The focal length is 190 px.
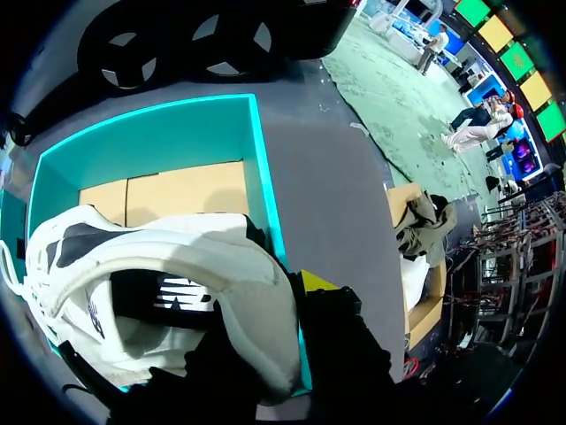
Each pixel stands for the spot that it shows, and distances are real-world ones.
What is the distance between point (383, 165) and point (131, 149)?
162.9 centimetres

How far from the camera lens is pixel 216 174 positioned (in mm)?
275

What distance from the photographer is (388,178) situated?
4.593 ft

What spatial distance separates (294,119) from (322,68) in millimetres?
945

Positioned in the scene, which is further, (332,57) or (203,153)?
(332,57)

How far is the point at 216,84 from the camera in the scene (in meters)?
1.234

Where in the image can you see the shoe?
(159,257)

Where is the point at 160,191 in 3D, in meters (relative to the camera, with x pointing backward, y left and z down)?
(-0.245, 0.197, -0.019)

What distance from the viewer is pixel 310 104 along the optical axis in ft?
4.536

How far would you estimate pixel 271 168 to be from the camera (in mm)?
307

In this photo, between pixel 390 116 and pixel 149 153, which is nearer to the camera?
pixel 149 153

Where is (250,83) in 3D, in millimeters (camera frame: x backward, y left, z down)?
(-1306, 301, -996)

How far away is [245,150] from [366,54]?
3.283 meters

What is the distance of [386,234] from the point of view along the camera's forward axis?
1.093 ft

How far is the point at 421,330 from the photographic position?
70.0cm

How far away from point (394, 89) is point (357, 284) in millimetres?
2699

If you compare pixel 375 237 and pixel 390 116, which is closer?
pixel 375 237

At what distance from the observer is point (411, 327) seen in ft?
2.309
